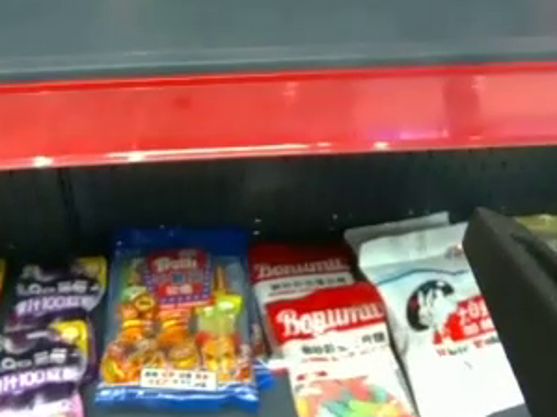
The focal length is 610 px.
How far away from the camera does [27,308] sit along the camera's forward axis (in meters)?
0.654

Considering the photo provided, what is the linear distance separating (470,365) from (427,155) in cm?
24.7

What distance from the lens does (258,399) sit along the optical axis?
60.6 centimetres

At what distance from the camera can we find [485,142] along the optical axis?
327 millimetres

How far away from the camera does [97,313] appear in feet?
2.170

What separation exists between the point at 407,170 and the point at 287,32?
0.462m

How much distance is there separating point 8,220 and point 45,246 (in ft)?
0.184

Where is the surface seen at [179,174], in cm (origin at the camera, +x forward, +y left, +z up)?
(70.5, 11.6, 3.9)

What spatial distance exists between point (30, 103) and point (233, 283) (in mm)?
440

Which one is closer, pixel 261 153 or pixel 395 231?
pixel 261 153

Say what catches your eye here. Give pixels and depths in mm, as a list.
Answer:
- snack bags (179, 328): 639 mm

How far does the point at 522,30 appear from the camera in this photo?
0.341 metres

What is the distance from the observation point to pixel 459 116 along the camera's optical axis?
319 mm

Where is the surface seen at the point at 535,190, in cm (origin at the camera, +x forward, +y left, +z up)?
(82.2, -31.7, 2.0)

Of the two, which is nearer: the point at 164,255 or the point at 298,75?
the point at 298,75

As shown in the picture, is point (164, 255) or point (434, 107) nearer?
point (434, 107)

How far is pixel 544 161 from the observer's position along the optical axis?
79.3cm

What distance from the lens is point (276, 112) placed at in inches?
11.84
